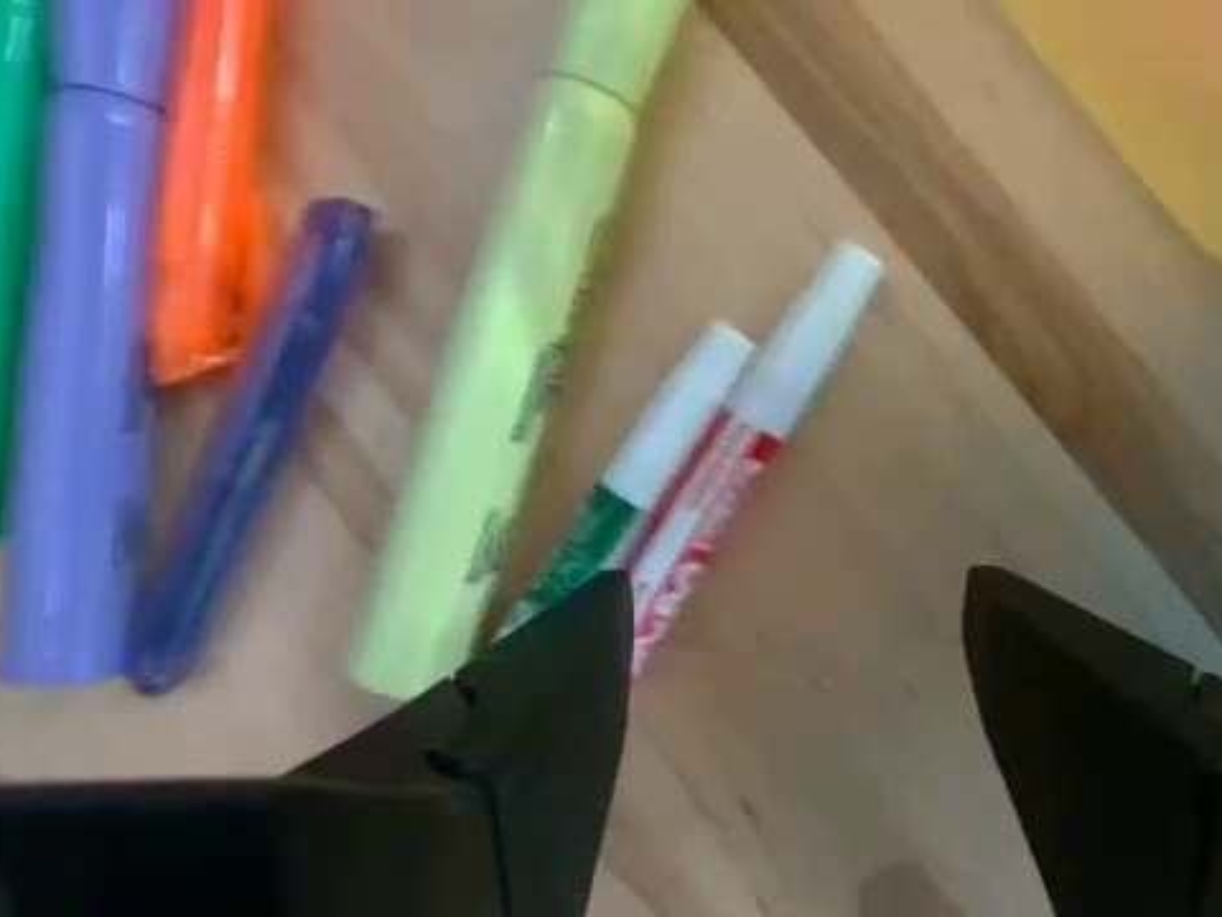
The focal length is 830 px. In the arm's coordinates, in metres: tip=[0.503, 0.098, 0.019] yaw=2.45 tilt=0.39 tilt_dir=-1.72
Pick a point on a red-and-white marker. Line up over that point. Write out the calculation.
Red-and-white marker: at (747, 464)
Where the gripper would land: (811, 579)
Error right in the picture ~ -0.009 m
Error up in the picture ~ 0.017 m
Picture right, in the arm's axes = (cos(yaw), sin(yaw)) = (cos(2.45), sin(2.45)) = (-0.770, 0.638)
Picture up, in the arm's axes = (-sin(yaw), cos(yaw)) = (-0.638, -0.770)
Move = error right * picture right + error up * picture up = -0.009 * (-0.770, 0.638) + 0.017 * (-0.638, -0.770) = (-0.004, -0.019) m
Goal = tip + move = (0.503, 0.098) + (-0.004, -0.019) = (0.499, 0.079) m
Distance to move = sqrt((-0.004)**2 + (-0.019)**2) = 0.019 m
Lined up before moving (within 0.02 m)? 0.019 < 0.02, so yes
